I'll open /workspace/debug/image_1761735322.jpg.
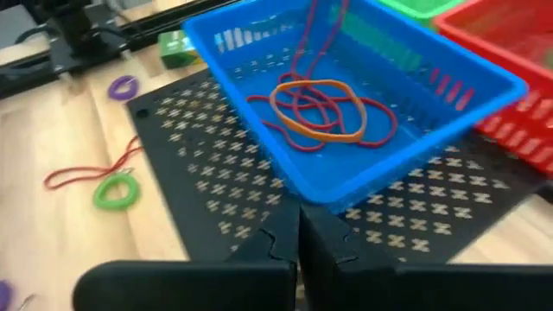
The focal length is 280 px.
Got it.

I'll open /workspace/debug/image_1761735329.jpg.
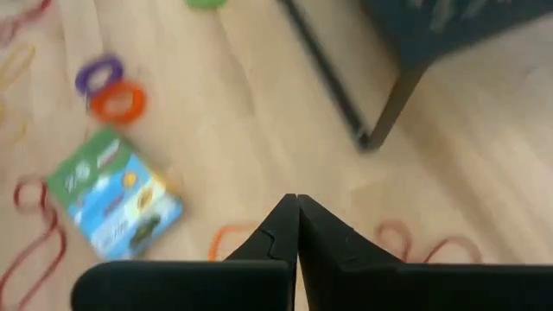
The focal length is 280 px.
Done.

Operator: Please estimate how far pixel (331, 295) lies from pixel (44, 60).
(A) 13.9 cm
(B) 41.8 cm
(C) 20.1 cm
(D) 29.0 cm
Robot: B
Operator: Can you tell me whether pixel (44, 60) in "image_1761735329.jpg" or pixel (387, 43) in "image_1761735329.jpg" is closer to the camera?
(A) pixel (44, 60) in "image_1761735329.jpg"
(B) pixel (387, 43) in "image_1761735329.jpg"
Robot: B
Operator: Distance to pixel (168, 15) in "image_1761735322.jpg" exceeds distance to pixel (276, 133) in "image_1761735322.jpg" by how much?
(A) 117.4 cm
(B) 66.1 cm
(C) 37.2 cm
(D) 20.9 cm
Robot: C
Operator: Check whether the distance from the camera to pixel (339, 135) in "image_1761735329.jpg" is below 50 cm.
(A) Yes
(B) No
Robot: A
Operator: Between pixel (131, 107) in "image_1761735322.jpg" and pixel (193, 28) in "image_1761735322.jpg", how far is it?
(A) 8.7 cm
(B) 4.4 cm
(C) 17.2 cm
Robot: A
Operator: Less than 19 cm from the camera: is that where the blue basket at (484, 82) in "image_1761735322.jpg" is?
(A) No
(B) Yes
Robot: B
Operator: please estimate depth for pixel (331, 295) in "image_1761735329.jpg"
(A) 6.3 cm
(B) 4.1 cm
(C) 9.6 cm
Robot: A
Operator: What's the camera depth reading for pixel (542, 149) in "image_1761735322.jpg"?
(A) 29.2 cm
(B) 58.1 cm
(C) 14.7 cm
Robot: C
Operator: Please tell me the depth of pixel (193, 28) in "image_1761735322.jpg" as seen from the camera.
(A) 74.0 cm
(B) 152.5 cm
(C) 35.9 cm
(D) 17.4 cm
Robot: D
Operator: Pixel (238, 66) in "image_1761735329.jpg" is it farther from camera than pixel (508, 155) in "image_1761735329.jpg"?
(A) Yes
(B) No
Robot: A
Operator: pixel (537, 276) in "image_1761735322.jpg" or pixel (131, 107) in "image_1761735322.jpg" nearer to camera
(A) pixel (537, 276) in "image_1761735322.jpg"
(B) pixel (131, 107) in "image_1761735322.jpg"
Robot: A
